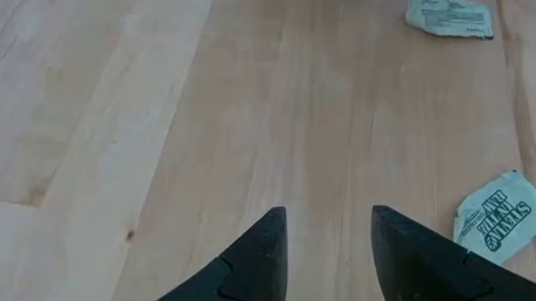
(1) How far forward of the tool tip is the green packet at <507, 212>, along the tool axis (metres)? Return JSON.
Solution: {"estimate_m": 0.065}
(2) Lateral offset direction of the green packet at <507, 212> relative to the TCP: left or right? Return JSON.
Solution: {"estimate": "right"}
